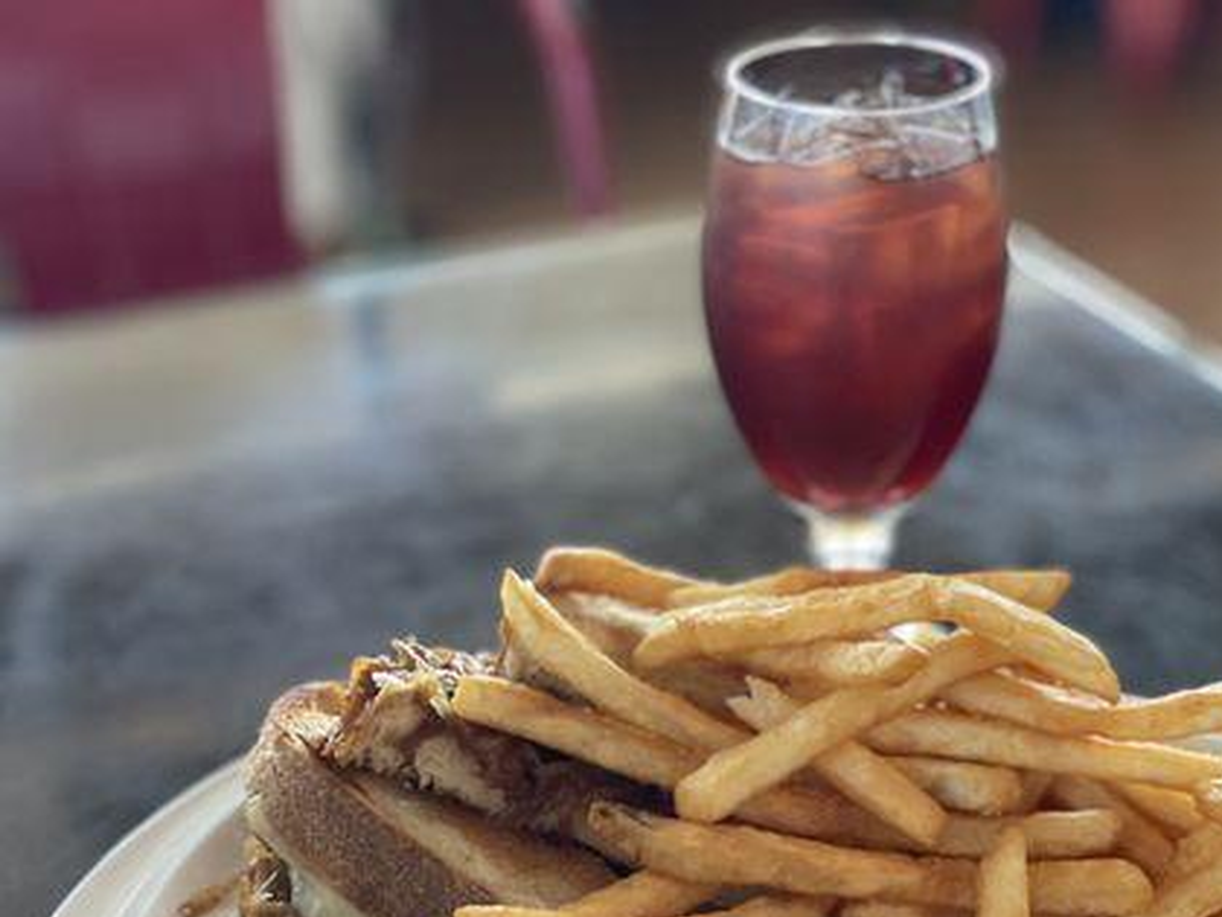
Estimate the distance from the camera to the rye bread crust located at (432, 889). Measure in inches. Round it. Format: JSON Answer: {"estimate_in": 26}
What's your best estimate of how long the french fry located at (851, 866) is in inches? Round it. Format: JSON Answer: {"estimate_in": 4}
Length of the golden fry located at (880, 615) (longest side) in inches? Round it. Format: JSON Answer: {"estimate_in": 3}
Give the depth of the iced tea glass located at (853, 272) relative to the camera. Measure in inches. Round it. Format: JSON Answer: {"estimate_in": 31}
